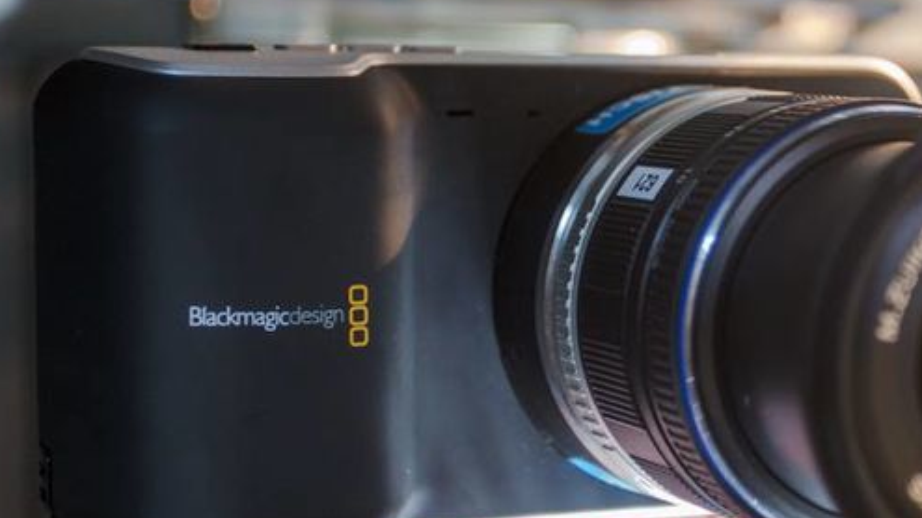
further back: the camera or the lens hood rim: The camera.
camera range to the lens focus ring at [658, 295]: 35.3 centimeters.
